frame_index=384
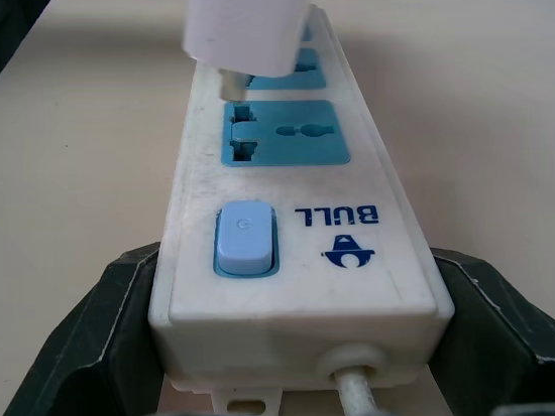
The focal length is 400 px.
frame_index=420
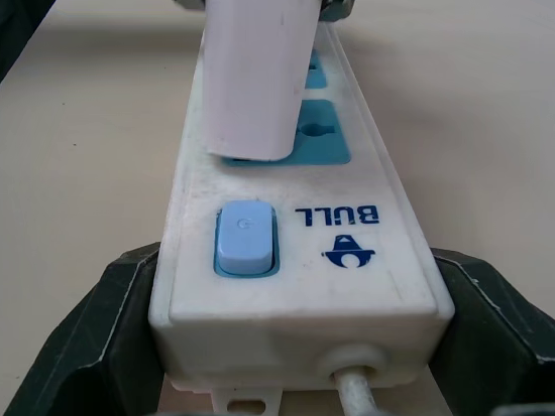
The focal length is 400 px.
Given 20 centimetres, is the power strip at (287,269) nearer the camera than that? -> yes
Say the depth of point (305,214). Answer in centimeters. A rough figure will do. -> 9 centimetres
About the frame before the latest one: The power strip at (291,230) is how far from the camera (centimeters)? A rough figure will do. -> 8 centimetres
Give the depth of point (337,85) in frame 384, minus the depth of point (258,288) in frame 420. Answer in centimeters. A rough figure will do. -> 6 centimetres
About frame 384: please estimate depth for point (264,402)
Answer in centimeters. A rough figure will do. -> 9 centimetres
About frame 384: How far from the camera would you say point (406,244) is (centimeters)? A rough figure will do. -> 8 centimetres
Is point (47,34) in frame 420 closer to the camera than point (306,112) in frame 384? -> no
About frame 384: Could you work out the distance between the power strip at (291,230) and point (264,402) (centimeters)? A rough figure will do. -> 4 centimetres
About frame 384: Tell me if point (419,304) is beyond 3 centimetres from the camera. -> yes
